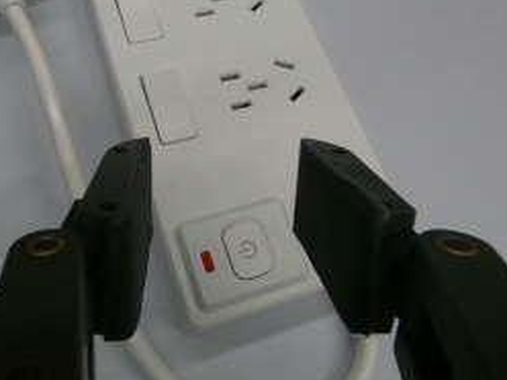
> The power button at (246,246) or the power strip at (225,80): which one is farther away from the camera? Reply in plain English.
Of the pair the power button at (246,246) and the power strip at (225,80), the one farther out is the power strip.
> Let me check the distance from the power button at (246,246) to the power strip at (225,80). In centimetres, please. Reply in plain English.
The power button at (246,246) and the power strip at (225,80) sit about 6.5 cm from each other.
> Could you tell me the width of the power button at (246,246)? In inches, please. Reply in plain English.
For the power button at (246,246), the width is 0.5 in.
